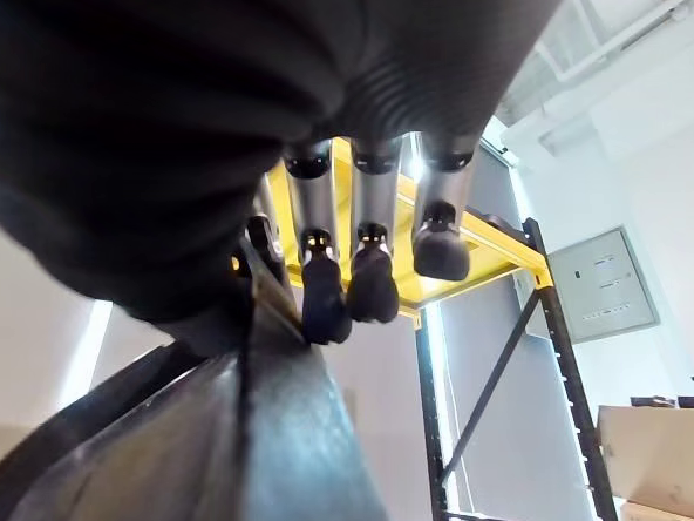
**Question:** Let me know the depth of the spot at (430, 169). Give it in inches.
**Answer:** Approx. 4.9 in

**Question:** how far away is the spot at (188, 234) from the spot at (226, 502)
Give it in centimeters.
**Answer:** Approx. 4.3 cm

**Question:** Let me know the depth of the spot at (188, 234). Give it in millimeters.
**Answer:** Approx. 64 mm

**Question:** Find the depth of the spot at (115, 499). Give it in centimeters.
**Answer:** Approx. 5.6 cm

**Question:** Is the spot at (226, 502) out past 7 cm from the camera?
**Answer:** No

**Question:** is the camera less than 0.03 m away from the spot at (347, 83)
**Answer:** No

